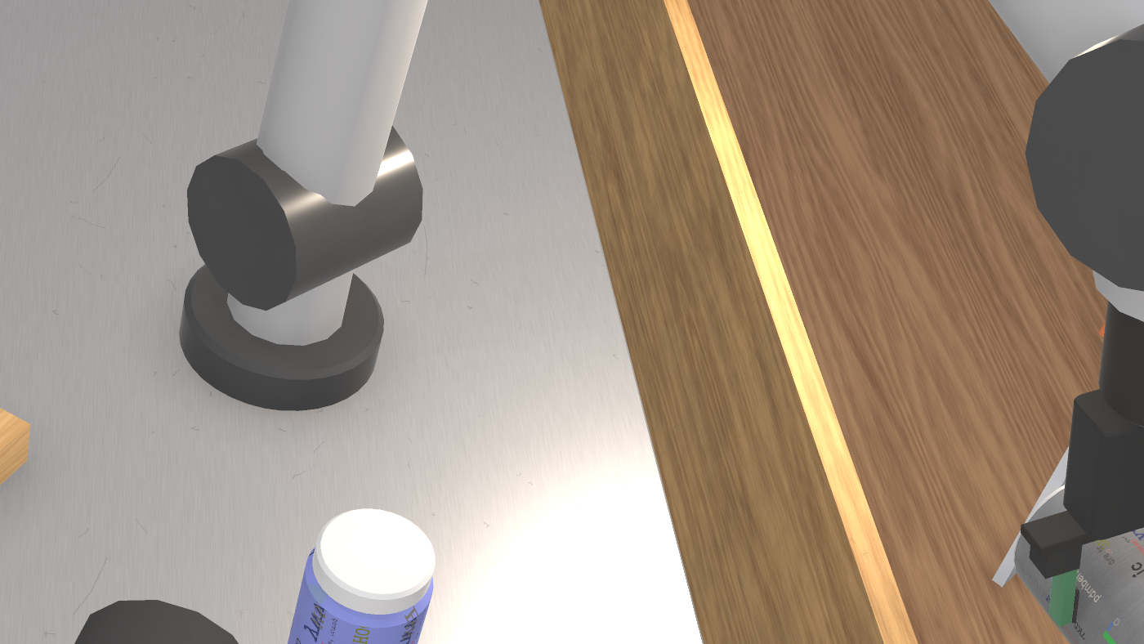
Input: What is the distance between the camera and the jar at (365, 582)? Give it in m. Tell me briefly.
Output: Roughly 0.94 m from the viewpoint.
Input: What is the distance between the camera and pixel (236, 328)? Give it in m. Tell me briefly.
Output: Maybe 1.21 m.
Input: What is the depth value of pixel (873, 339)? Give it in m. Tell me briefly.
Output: Maybe 2.45 m.
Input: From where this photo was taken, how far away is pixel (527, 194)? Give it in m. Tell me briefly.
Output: It's roughly 1.45 m from the lens.
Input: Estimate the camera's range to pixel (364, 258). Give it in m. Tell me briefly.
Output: The camera is 1.18 m from pixel (364, 258).
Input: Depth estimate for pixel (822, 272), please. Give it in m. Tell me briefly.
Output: 2.54 m.
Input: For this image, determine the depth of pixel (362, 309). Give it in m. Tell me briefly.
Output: Depth: 1.25 m.
